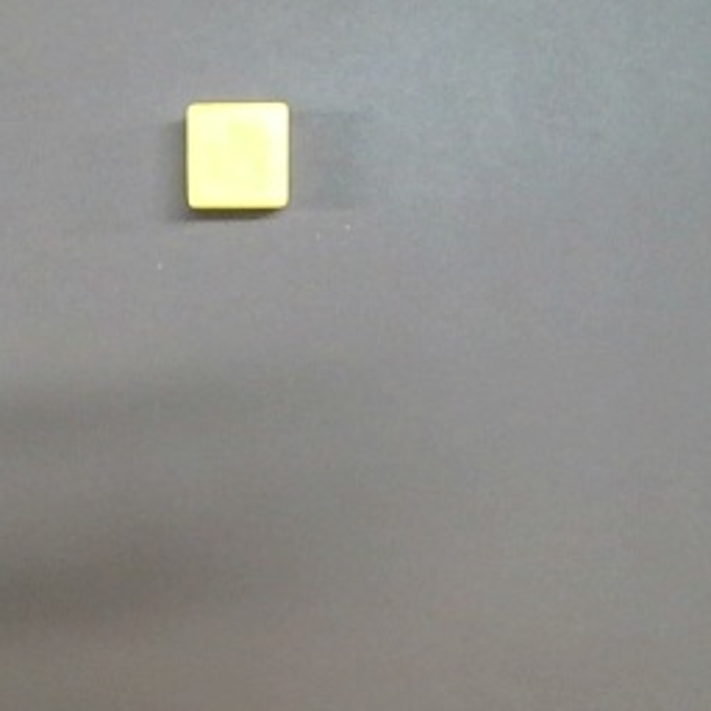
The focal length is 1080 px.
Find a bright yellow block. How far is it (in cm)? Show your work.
Location: (240, 165)
Edge pixels: (237, 104), (237, 209)
Apparent span = 209 - 104 = 105 px
Real span: about 5.1 cm
Distance = focal length * real span / apparent span = 1080 * 5.1 / 105 = 52.5 cm
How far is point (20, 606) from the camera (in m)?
0.640
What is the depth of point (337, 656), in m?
0.638
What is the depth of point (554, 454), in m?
0.605
